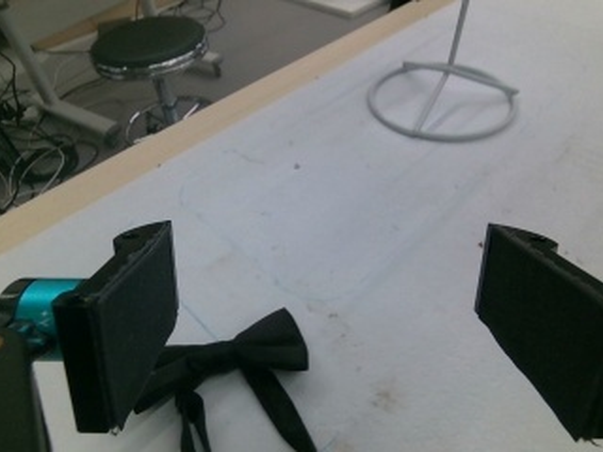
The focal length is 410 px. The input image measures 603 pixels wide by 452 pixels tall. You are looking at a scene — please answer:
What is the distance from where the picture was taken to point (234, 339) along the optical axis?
228mm

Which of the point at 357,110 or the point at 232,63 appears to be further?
the point at 232,63

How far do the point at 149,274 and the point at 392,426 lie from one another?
0.170 m

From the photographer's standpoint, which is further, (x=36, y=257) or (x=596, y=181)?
(x=596, y=181)

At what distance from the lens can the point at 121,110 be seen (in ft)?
5.301

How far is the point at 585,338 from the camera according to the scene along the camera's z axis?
7.0 centimetres

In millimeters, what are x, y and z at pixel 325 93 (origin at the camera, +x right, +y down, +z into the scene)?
(24, -136, 419)

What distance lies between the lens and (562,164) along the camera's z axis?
32.9cm

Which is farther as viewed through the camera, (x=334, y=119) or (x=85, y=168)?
(x=85, y=168)

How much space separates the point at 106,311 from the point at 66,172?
1528mm

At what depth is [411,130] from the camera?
36.2 cm

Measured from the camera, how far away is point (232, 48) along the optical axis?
1.939 meters

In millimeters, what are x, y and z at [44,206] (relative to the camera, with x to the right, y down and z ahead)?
(-231, -18, 357)

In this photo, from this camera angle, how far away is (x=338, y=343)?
237 millimetres

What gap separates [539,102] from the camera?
38.8 cm

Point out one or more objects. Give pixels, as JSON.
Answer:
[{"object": "black bow tie", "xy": [238, 360]}]

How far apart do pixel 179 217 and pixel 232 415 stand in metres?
0.156

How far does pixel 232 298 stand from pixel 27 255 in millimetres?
164
